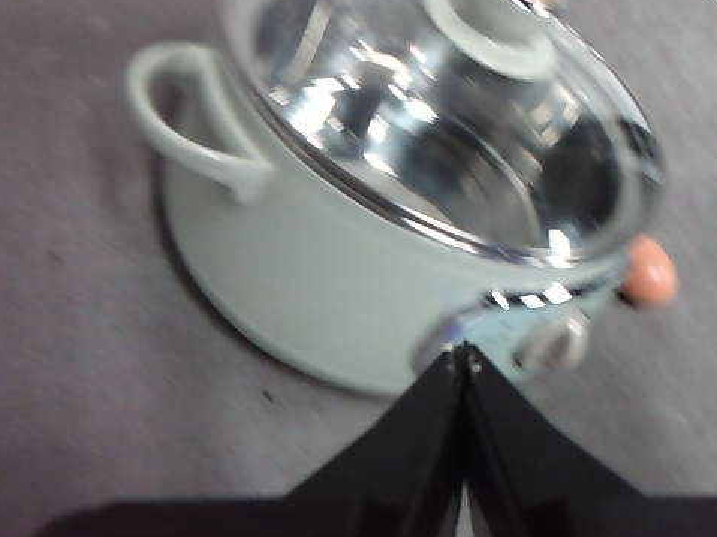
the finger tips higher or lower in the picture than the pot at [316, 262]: Lower.
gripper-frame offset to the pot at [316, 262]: 5.9 cm to the left; 3.7 cm down; 13.8 cm forward.
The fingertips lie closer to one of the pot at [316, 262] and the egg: the pot.
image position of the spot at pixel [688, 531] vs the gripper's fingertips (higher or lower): Lower.
